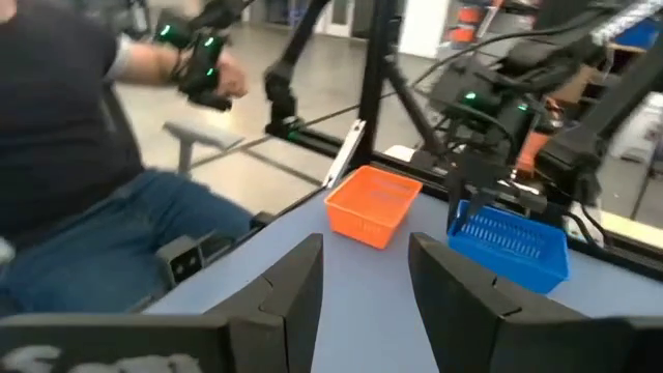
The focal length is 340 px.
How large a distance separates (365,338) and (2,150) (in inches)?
24.20

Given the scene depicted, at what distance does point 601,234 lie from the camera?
53.1 centimetres

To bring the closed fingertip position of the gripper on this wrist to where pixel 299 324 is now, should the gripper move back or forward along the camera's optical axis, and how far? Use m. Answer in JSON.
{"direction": "back", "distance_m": 0.040}

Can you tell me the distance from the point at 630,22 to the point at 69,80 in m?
0.821

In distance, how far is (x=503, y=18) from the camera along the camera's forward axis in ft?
6.544

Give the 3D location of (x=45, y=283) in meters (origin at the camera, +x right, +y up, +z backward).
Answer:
(-0.500, -0.166, -0.577)

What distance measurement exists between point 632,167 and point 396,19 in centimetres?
322.3

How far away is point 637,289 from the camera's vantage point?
45.9 cm

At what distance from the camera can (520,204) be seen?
56.5 cm

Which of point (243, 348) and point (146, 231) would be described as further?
point (146, 231)

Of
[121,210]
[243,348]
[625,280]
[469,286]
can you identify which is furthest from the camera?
[121,210]

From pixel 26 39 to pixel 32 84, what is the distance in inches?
2.52

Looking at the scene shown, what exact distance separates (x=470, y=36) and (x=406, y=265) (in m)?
2.004

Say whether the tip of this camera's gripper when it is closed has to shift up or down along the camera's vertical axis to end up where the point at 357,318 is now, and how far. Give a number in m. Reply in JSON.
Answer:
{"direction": "down", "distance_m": 0.131}

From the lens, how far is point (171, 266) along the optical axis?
37.9 centimetres

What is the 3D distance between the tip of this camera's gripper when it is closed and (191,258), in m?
0.349

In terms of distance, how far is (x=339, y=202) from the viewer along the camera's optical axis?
522mm

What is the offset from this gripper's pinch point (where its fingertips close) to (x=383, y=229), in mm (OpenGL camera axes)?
(61, -39, -357)

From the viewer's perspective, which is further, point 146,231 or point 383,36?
point 146,231

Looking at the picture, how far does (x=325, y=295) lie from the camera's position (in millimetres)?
407

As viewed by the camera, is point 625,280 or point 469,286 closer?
point 469,286

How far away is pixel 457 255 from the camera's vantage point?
8.6 cm

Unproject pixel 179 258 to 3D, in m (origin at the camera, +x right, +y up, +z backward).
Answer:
(-0.176, -0.082, -0.386)

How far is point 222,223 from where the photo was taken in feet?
2.467

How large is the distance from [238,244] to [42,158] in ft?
1.295

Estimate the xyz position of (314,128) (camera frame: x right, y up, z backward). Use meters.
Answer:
(-0.043, 0.140, -0.797)

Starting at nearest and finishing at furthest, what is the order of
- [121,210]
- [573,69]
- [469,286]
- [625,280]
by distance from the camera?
[469,286] < [573,69] < [625,280] < [121,210]
